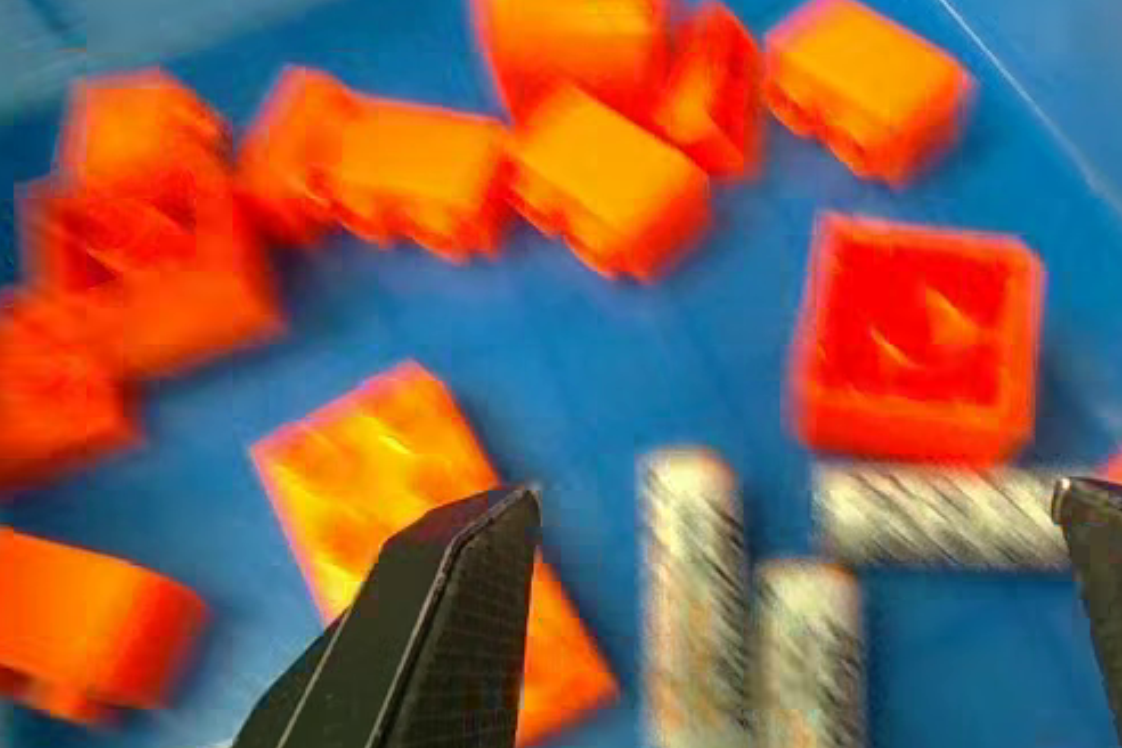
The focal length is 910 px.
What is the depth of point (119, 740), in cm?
13.8
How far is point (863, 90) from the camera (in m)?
0.168
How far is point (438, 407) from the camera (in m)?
0.153
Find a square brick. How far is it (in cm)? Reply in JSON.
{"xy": [915, 338], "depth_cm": 14.9}
